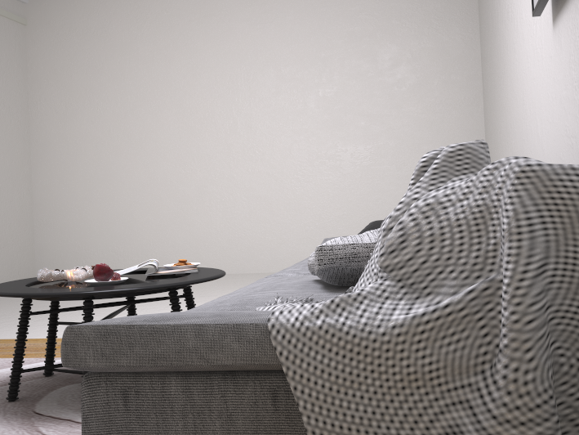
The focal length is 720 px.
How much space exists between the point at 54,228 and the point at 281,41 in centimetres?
333

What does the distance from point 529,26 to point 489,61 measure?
289 centimetres

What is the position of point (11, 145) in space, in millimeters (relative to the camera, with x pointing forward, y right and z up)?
(8000, -3041, 784)

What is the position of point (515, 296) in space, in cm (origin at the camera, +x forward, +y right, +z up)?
(118, 37, -13)

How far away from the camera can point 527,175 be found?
4.13ft

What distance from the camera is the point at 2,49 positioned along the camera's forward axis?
7912mm

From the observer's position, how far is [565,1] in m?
2.27

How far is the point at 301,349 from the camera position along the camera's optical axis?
4.30 ft

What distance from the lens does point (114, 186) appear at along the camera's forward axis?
26.8ft

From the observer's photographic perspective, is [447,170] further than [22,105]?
No

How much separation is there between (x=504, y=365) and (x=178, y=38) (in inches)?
287

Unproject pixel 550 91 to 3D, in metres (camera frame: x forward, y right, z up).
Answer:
(2.71, 0.99, 0.48)

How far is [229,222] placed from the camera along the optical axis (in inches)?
310

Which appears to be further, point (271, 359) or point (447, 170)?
point (447, 170)

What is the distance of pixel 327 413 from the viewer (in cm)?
129

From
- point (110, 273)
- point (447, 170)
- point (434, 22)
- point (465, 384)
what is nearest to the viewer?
point (465, 384)

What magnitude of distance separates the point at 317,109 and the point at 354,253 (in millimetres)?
5721

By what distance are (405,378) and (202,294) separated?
4963 millimetres

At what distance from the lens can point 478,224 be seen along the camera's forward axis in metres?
1.32

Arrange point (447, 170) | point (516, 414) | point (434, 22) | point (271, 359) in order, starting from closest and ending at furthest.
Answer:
1. point (516, 414)
2. point (271, 359)
3. point (447, 170)
4. point (434, 22)

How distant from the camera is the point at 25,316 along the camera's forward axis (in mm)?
2841

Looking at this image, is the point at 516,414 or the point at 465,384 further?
the point at 465,384

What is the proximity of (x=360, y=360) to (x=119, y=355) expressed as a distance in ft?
1.51
